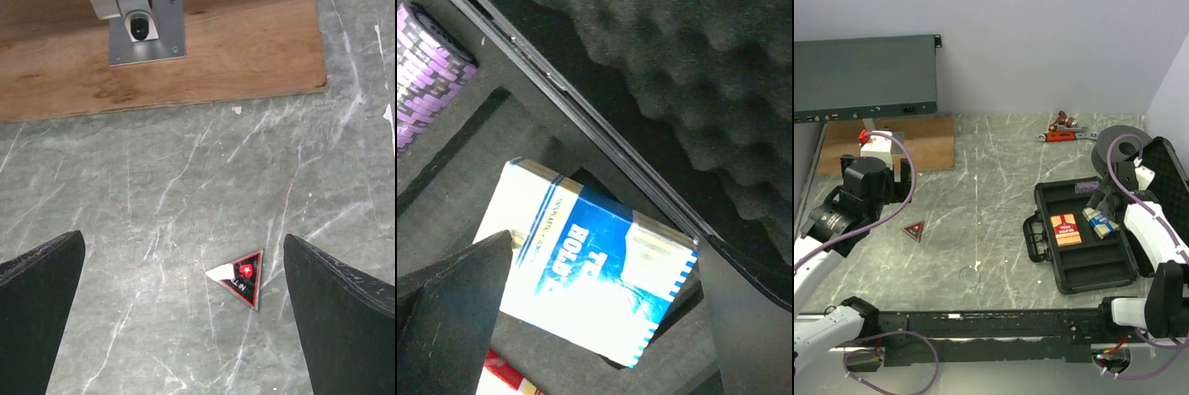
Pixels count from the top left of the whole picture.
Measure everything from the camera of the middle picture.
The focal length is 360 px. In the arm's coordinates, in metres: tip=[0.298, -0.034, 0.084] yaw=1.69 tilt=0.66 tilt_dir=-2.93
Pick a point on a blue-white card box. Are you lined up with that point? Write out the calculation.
Blue-white card box: pixel (590, 271)
Going straight down, the gripper lands at: (603, 239)
Error right in the picture ≈ -0.005 m
Error up in the picture ≈ -0.015 m
Picture right, in the arm's axes = (cos(yaw), sin(yaw)) = (cos(1.69), sin(1.69)) = (-0.119, 0.993)
Picture up, in the arm's axes = (-sin(yaw), cos(yaw)) = (-0.993, -0.119)
Move = error right × picture right + error up × picture up = -0.005 × (-0.119, 0.993) + (-0.015) × (-0.993, -0.119) = (0.015, -0.003) m
Target = tip + move = (0.298, -0.034) + (0.015, -0.003) = (0.313, -0.037) m
Distance to move = √(0.015² + (-0.003)²) = 0.015 m
Lined up (within 0.02 m)? 0.015 < 0.02, so yes
